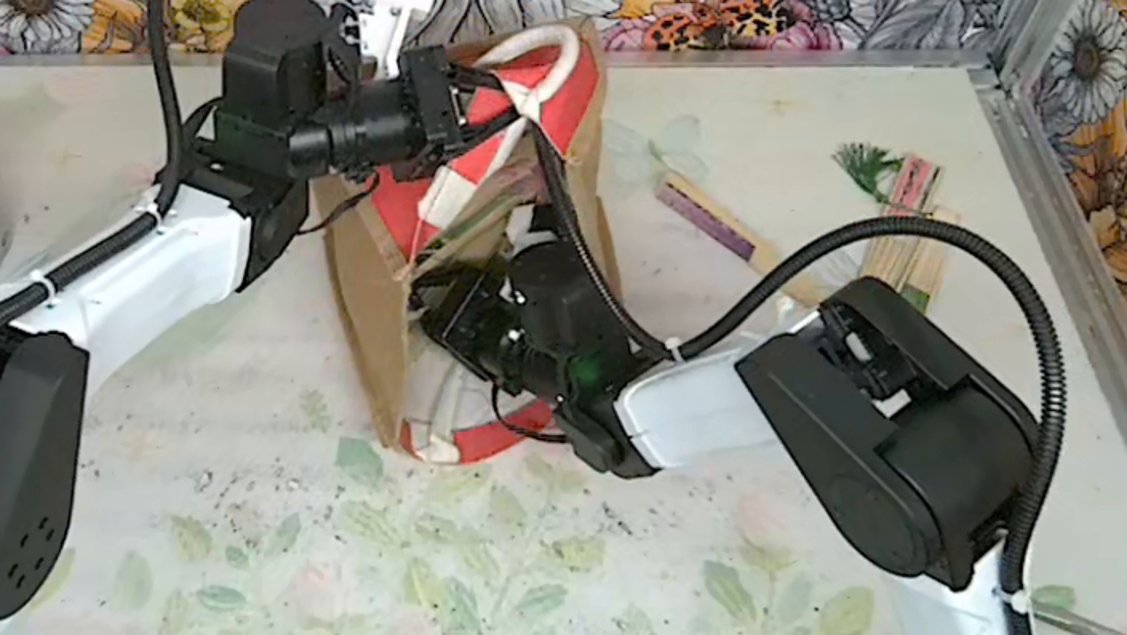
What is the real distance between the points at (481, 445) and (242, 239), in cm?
35.4
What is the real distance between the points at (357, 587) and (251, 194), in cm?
34.7
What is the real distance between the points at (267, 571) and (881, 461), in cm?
49.4
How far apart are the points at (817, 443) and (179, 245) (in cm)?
33.6
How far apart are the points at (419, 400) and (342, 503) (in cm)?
10.3
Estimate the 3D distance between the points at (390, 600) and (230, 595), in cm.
11.7
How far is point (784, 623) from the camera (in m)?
0.877
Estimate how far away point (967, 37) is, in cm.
127.0
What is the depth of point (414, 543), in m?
0.917
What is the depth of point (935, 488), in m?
0.558
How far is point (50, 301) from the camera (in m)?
0.569
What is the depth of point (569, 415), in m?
0.823
